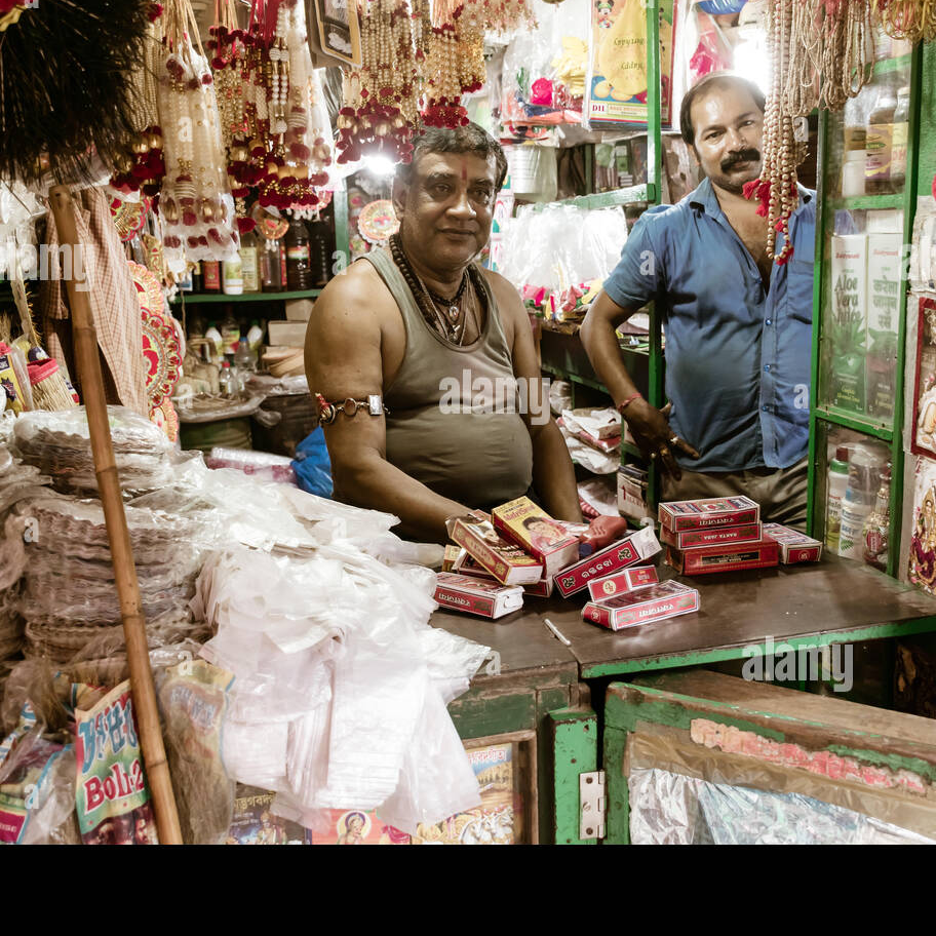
The real-world width of the bundle of plastic packet located at (339, 684) is close to 33 centimeters.
The photo places the glass bottle located at (881, 144) at a depth of 207 centimeters.
The camera is separated from the hanging beaded garland located at (189, 145) by 189 centimeters.
End to end, the glass bottle located at (881, 144) spans about 19 centimeters.
